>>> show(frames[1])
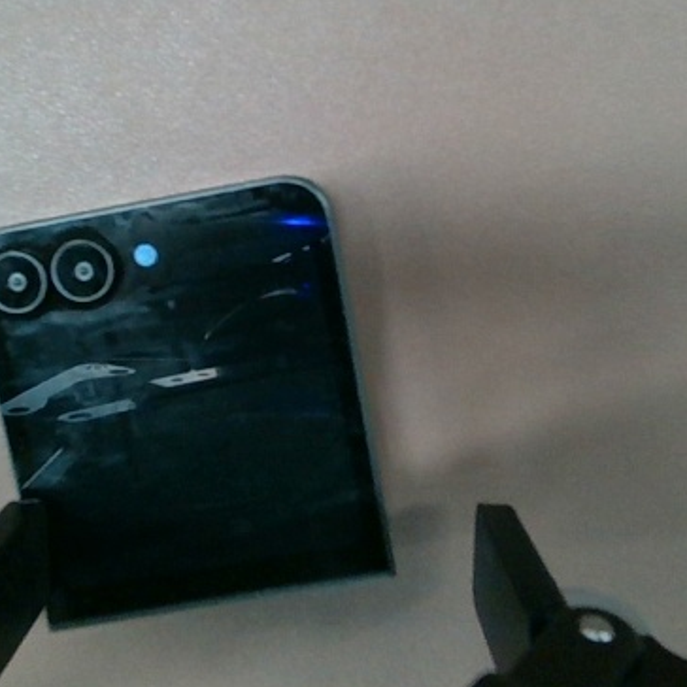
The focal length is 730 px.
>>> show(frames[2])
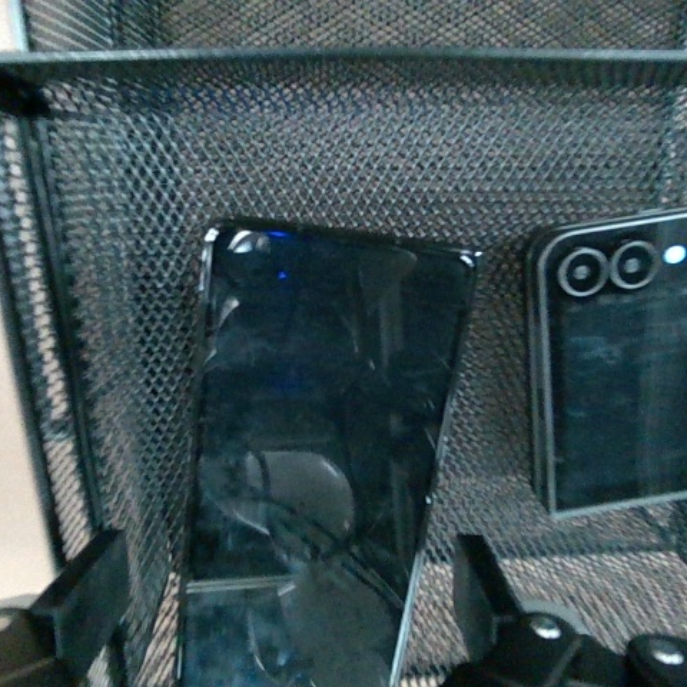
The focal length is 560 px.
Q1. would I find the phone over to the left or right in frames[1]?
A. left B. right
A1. A.

